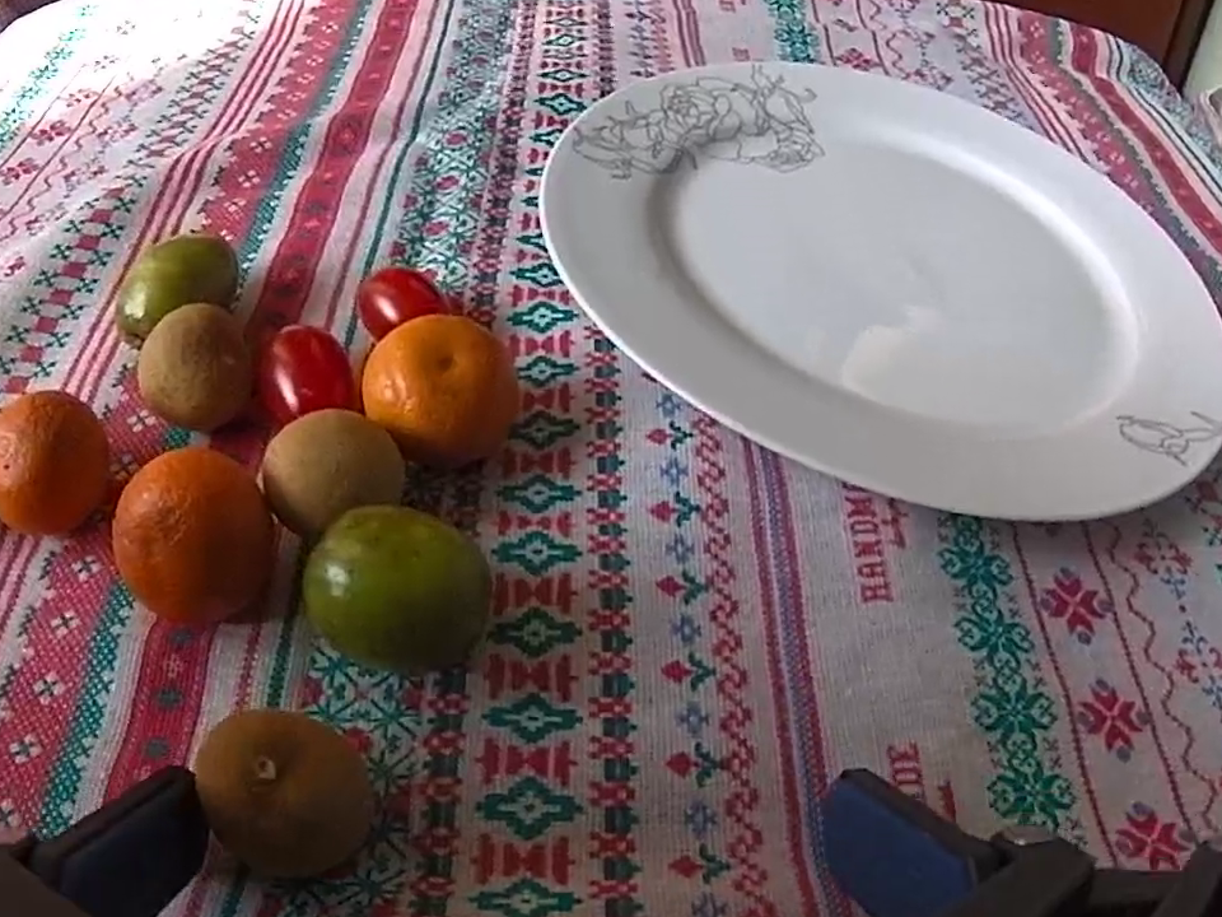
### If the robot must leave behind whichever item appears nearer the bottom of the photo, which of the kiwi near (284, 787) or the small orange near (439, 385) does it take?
The small orange.

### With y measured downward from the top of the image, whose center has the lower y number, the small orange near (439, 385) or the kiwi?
The small orange.

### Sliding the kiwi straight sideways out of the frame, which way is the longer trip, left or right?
Right.

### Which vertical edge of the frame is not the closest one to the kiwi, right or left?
Right.

